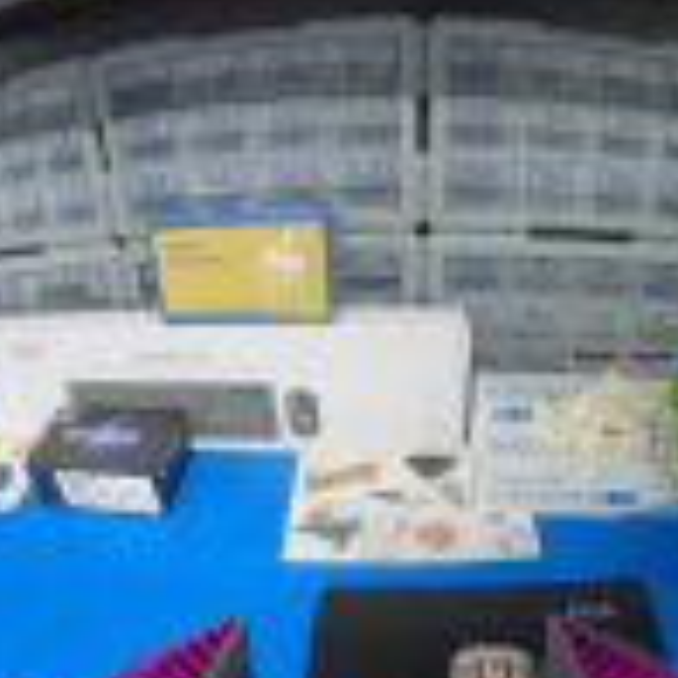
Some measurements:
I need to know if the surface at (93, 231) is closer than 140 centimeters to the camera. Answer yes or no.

yes

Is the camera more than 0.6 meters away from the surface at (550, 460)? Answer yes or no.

no

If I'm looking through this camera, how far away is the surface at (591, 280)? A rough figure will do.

53 centimeters

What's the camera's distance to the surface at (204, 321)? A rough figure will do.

52 centimeters

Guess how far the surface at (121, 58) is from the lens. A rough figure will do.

47 centimeters

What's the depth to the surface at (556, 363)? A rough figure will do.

58 centimeters

